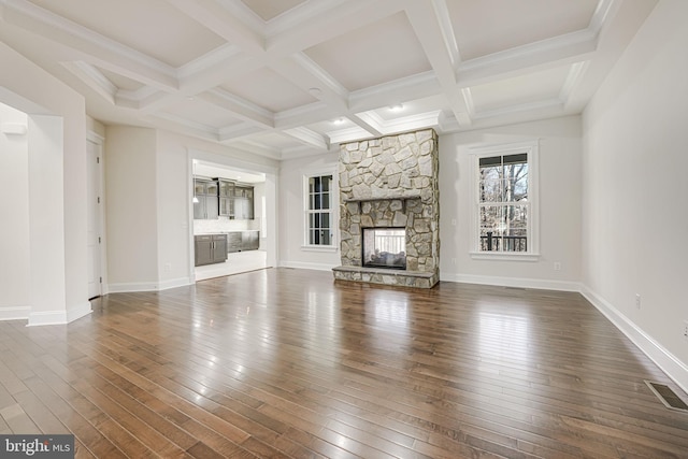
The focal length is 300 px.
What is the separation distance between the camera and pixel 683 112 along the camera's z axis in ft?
6.99

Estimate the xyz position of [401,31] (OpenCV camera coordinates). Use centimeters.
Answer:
(56, -191, 290)

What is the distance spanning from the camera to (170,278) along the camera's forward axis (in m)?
5.55

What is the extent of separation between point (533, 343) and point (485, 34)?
9.94 feet

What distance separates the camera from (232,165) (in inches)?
264

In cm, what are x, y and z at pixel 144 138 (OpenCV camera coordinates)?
(-346, -159, 523)

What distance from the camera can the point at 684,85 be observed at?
6.93 ft

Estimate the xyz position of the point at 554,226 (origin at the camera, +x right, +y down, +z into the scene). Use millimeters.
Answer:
(3489, -54, 4996)

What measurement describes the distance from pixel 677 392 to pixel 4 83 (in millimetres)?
5991

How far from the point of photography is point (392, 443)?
1562 millimetres

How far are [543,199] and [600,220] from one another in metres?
1.22

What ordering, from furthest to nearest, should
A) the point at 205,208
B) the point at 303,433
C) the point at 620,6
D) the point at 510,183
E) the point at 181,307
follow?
the point at 205,208
the point at 510,183
the point at 181,307
the point at 620,6
the point at 303,433

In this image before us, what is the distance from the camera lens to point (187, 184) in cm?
587

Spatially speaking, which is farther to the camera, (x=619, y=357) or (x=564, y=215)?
(x=564, y=215)

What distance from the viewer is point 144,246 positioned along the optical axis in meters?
5.27

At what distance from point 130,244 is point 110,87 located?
253 centimetres

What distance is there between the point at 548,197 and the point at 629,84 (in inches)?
90.4

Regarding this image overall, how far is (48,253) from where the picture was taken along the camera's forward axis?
354 centimetres

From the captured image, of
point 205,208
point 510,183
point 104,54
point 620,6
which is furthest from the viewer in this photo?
point 205,208

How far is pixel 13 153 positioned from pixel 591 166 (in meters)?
7.65

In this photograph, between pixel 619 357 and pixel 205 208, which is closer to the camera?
pixel 619 357

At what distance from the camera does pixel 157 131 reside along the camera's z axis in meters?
5.31

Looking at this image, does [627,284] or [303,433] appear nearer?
[303,433]
